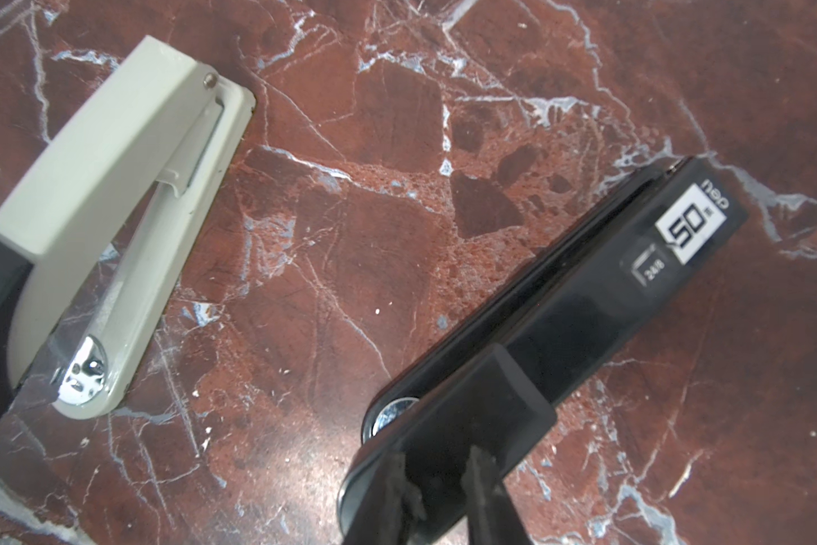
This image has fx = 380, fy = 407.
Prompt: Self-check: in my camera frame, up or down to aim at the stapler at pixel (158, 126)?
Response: up

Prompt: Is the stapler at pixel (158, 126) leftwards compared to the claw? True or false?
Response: true

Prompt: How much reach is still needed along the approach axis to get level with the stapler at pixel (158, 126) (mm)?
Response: 79 mm

